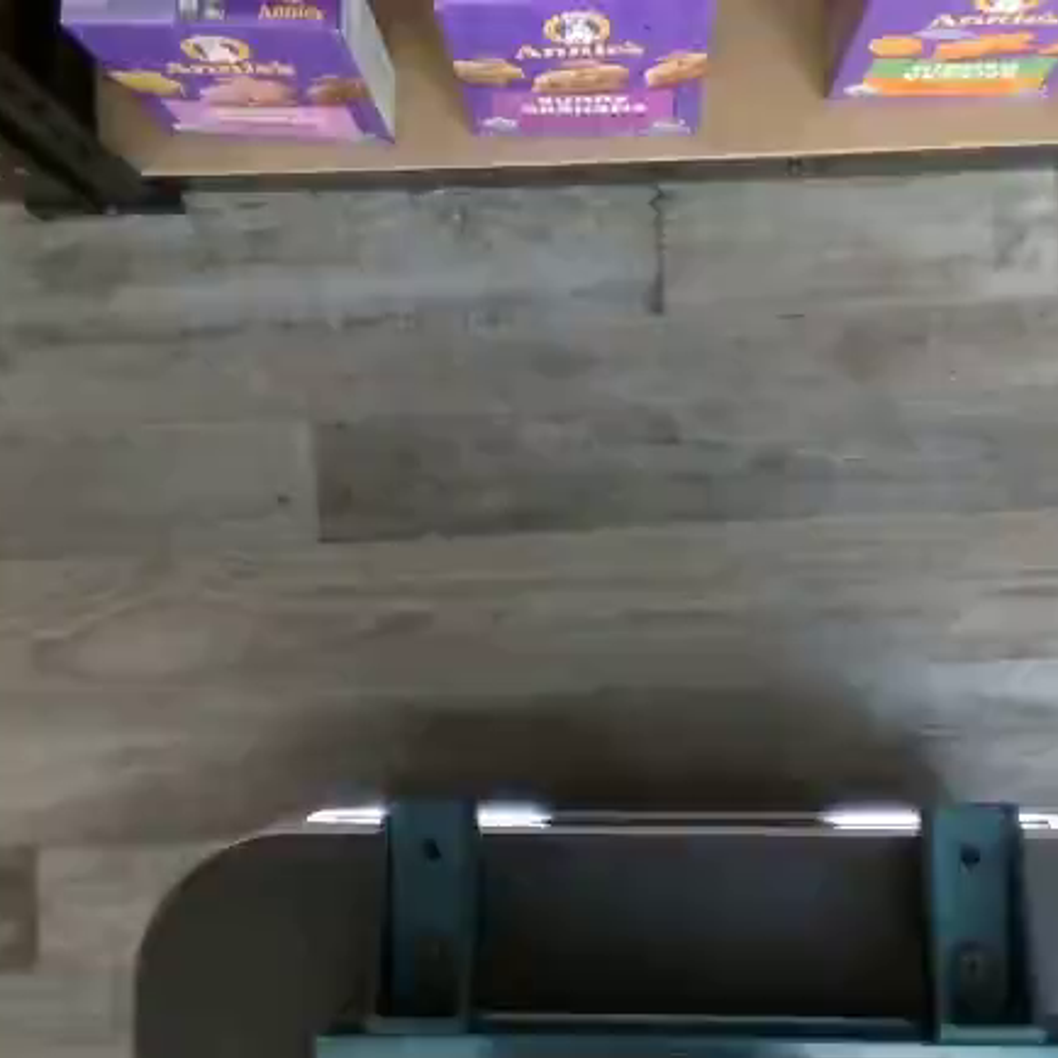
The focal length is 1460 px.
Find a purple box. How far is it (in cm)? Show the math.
Position in the image: (547, 71)
Edges: (454, 68), (705, 68)
Apparent span = 705 − 454 = 251 px
Physical span ≈ 13.7 cm
Depth = focal length × physical span / apparent span = 1460 × 13.7 / 251 = 79.7 cm
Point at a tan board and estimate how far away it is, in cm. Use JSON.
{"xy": [769, 110], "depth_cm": 92.0}
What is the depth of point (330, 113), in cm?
85.7
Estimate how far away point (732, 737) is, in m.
0.984
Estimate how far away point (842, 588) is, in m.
0.983
